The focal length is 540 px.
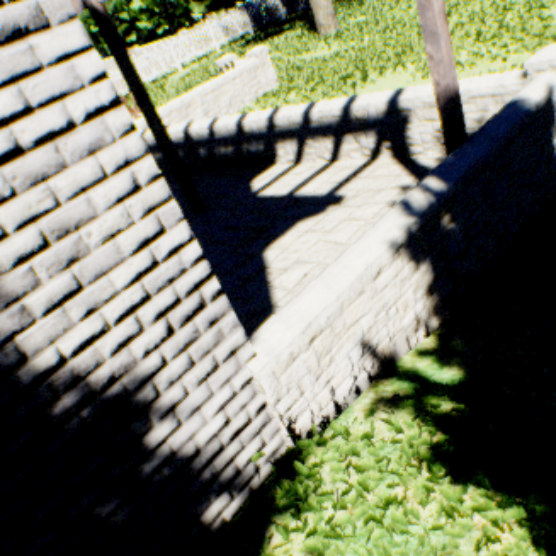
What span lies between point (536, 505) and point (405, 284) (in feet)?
6.48

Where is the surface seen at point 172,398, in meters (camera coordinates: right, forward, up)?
(-0.57, 3.02, -0.68)

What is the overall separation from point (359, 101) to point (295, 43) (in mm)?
16237

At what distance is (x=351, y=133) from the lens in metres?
8.30

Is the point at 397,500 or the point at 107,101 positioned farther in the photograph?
the point at 397,500

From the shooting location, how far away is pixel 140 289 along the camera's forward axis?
2865mm

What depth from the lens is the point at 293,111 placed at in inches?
351

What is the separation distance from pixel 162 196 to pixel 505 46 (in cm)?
1168

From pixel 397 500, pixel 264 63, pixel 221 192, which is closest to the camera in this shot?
pixel 397 500

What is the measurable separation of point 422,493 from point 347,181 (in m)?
5.52

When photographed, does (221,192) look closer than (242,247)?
No

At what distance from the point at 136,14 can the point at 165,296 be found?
47991 millimetres

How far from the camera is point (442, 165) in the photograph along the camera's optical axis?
4.79 meters

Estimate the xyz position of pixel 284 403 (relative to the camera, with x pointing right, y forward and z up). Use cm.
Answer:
(5, 353, -84)

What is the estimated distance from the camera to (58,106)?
2.58 metres

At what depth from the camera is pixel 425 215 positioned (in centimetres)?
437

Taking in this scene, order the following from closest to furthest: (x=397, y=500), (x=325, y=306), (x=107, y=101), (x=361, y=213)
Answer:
(x=107, y=101) < (x=397, y=500) < (x=325, y=306) < (x=361, y=213)

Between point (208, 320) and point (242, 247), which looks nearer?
point (208, 320)

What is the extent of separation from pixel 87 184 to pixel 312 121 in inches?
256

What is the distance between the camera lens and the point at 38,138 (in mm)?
2530

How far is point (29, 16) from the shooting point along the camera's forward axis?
2498 mm

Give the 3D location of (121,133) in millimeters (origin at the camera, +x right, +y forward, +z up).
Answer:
(-700, 2769, 639)

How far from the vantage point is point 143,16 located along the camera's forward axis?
4539cm
